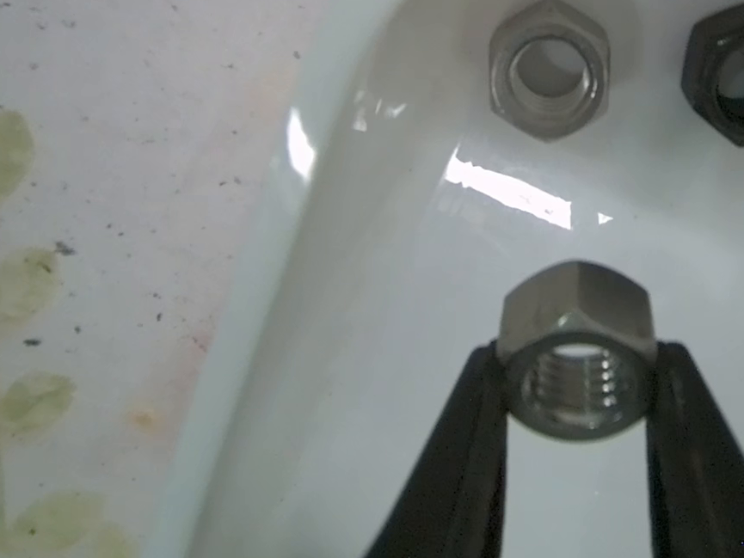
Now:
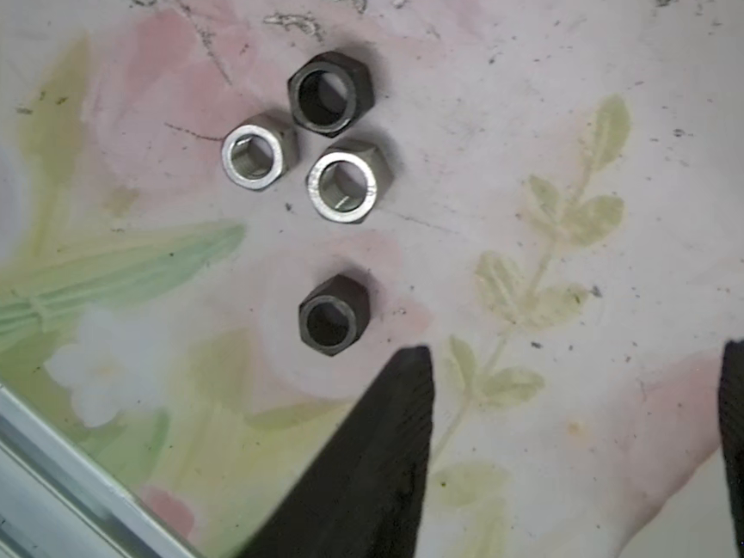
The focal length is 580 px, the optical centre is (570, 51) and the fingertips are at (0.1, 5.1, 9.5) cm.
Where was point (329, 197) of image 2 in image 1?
out of view
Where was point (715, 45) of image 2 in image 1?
out of view
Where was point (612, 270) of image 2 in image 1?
[66, 213]
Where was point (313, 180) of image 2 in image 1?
out of view
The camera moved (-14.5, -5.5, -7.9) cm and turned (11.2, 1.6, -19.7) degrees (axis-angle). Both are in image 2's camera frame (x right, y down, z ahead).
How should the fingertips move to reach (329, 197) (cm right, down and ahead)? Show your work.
In image 1: out of view, so can't triangulate
Depth by eye ≈ 19.4 cm
Right of the camera ≈ -8.1 cm
Down from the camera ≈ 4.6 cm
From the fingertips = (right, down, depth) - fingertips = (-8.1, 4.6, 19.4) - (0.1, 5.1, 9.5) = (-8.2, -0.5, 9.9) cm
Between the fingers? no
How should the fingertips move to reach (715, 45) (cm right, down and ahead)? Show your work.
In image 1: out of view, so can't triangulate
Depth by eye ≈ 19.8 cm
Right of the camera = (x - centre x) · depth / focal length = (715 - 570) · 19.8 / 580 = 5.0 cm
Down from the camera = (y - centre y) · depth / focal length = (45 - 51) · 19.8 / 580 = -0.2 cm
From the fingertips = (right, down, depth) - fingertips = (5.0, -0.2, 19.8) - (0.1, 5.1, 9.5) = (4.9, -5.3, 10.3) cm
Between the fingers? no
